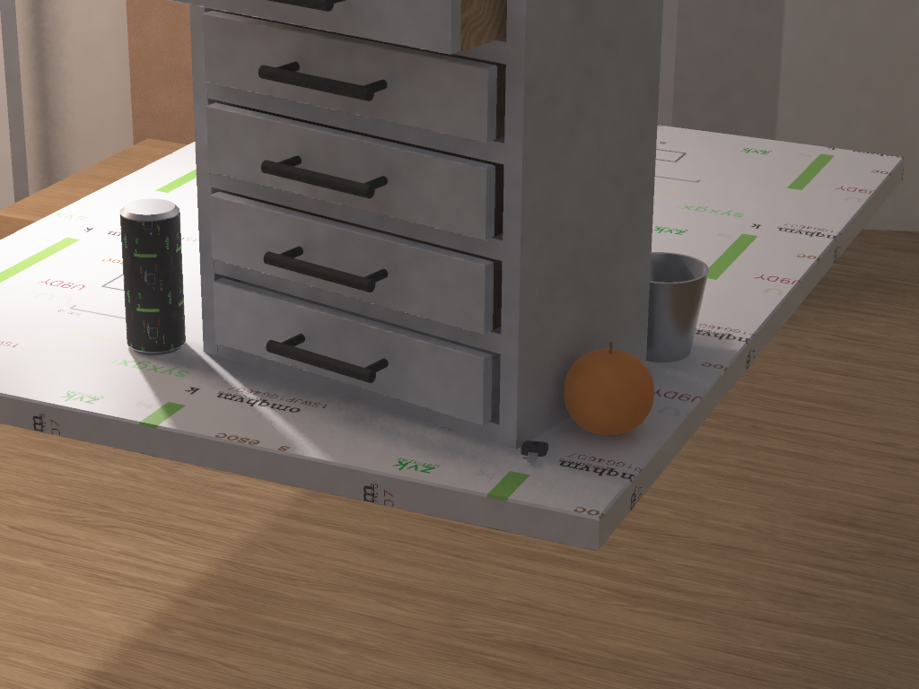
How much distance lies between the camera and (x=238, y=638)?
8.760 ft

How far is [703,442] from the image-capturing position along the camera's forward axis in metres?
3.23

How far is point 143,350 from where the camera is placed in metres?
1.87

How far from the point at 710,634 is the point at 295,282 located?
1115 millimetres

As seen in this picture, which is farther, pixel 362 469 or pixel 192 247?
pixel 192 247

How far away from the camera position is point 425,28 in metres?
1.54

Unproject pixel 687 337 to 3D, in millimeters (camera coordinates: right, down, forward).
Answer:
(205, -6, 1868)

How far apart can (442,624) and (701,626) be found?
33.8cm

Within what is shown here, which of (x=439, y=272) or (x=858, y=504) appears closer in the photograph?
(x=439, y=272)

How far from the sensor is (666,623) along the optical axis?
2717 millimetres

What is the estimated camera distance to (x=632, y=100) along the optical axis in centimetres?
172.0

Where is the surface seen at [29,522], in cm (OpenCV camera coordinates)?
(-61.4, 25.4, 296.2)

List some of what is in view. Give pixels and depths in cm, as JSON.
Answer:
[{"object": "key", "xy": [534, 450], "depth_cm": 168.8}]

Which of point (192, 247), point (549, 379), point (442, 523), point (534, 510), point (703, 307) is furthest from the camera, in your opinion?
point (442, 523)

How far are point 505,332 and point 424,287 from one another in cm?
7.8

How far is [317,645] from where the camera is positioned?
8.712 ft

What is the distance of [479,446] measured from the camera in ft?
5.59

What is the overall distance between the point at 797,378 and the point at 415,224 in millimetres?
1889
